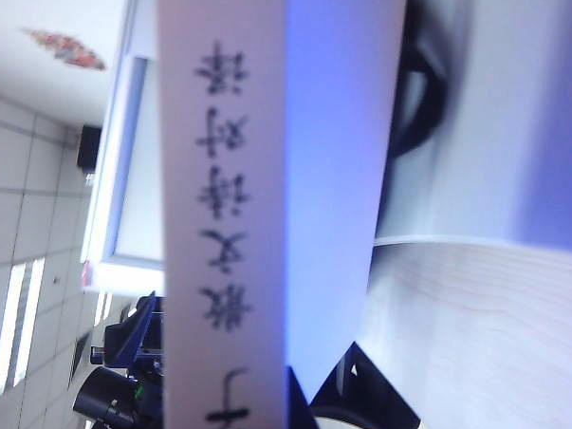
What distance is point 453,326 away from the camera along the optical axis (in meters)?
0.349

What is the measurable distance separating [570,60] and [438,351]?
0.868 ft

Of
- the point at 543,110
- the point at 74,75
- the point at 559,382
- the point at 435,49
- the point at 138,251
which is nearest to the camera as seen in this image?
the point at 543,110

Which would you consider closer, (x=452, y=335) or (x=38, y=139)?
(x=452, y=335)

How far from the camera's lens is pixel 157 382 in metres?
0.499

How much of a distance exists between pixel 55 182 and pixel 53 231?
0.457 metres

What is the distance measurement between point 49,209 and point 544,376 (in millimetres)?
4271

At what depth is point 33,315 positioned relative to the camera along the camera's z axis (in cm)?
391.6

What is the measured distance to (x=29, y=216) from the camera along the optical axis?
358.9cm

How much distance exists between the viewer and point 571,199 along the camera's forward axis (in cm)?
18.6

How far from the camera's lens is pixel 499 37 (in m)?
0.221

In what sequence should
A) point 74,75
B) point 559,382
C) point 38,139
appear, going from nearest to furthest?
point 559,382, point 74,75, point 38,139

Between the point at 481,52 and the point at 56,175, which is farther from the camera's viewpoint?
the point at 56,175

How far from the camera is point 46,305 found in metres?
4.092

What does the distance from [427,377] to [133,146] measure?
61.0 cm

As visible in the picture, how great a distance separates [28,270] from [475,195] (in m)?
4.215

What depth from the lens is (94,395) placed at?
520 millimetres

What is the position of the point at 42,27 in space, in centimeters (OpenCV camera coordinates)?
(-83.3, -63.8, 147.2)

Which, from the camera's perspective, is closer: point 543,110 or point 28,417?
point 543,110

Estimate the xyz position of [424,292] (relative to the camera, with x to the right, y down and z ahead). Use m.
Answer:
(0.132, 0.074, 0.413)

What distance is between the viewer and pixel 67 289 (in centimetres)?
445.3

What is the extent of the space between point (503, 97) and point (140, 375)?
46.9 centimetres

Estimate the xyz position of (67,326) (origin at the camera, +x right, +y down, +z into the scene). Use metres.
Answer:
(-2.309, 1.189, 4.607)
